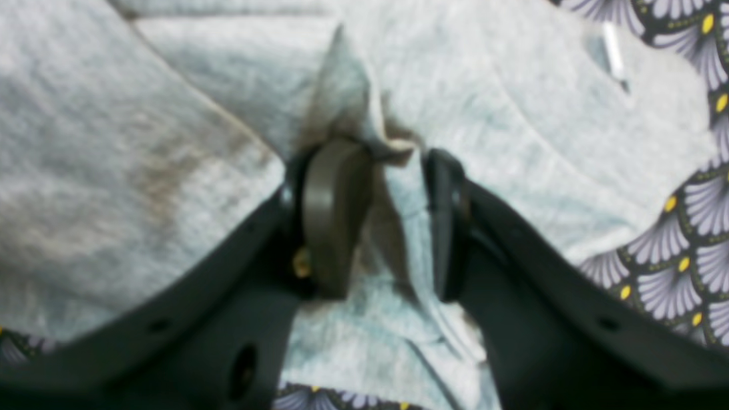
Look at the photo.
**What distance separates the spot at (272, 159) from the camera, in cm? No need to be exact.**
9cm.

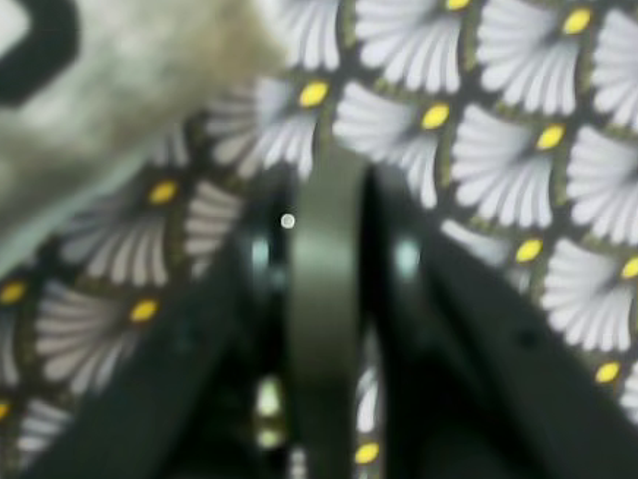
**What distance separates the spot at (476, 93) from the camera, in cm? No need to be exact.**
18cm.

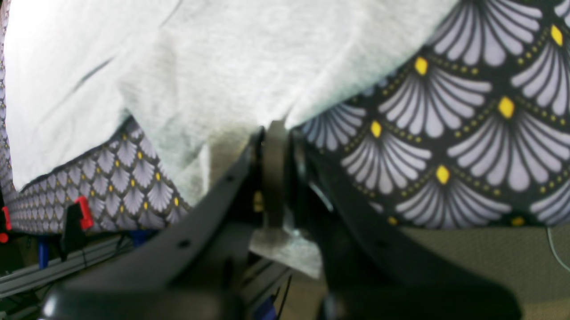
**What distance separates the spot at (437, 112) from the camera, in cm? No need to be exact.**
9cm.

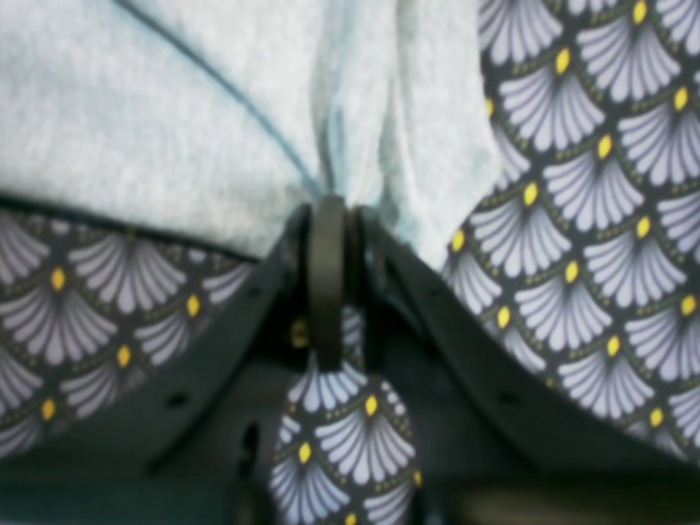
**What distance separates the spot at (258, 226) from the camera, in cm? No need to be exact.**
11cm.

